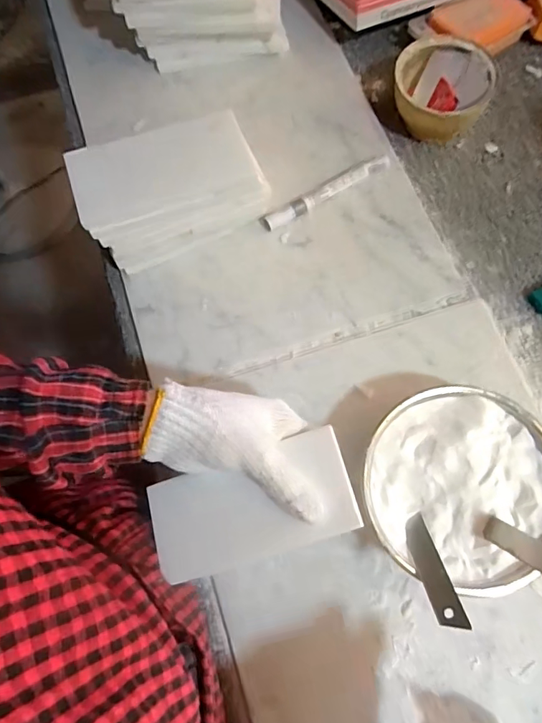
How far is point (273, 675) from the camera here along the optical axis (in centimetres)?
34.2

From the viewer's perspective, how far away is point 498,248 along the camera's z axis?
47.8 centimetres

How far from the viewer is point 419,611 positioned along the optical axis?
34.8 centimetres

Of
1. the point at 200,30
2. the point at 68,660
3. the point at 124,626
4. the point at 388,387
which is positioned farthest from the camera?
the point at 200,30

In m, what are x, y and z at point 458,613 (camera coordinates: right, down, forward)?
(0.117, 0.157, 0.282)

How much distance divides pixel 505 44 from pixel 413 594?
597 mm

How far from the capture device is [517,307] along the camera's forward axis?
1.499 ft

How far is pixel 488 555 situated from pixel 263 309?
0.275 meters

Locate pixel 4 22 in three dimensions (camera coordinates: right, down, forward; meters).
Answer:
(-0.933, -1.187, 1.848)

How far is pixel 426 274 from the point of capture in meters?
0.463

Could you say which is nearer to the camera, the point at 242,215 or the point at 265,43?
the point at 242,215

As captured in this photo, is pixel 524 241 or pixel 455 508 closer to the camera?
pixel 455 508

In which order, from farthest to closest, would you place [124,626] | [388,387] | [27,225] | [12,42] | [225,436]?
[12,42]
[27,225]
[388,387]
[225,436]
[124,626]

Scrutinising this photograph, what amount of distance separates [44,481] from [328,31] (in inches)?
22.42

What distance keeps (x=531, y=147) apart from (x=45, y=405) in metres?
0.539

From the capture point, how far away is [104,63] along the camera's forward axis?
0.588 meters

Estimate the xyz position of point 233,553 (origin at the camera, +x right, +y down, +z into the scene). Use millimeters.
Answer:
(-27, 140, 339)

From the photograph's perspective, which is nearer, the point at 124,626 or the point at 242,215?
the point at 124,626

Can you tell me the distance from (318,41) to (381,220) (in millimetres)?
250

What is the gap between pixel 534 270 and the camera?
470mm

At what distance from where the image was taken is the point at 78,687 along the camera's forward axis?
19.0 cm

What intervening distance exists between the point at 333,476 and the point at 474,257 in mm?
283

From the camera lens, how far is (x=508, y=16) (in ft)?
1.795
